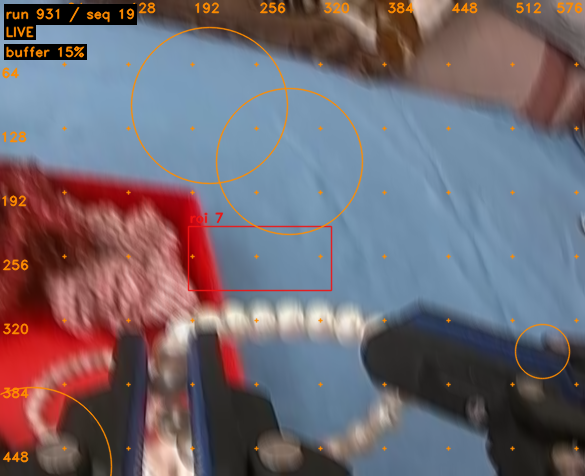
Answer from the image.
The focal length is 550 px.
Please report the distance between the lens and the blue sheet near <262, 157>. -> Looks like 0.432 meters.
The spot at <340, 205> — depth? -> Close to 0.435 meters.
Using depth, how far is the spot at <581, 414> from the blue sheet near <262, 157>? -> Straight line: 0.357 meters.
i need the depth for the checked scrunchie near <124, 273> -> Its depth is about 0.252 meters.
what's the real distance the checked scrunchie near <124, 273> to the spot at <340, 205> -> Around 0.222 meters.
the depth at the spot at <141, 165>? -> The camera is 0.364 meters from the spot at <141, 165>.
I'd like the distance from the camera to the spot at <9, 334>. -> 0.229 meters from the camera.
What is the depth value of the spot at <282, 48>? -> 0.606 meters, roughly.
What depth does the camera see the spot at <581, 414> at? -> I'd say 0.101 meters.
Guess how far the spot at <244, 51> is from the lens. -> It's 0.567 meters away.
